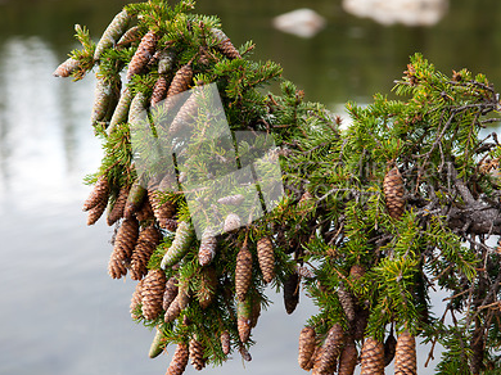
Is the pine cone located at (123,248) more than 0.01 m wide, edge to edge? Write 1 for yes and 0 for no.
1

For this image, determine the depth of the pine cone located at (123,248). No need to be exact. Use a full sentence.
The distance between the lens and the pine cone located at (123,248) is 1.3 m.

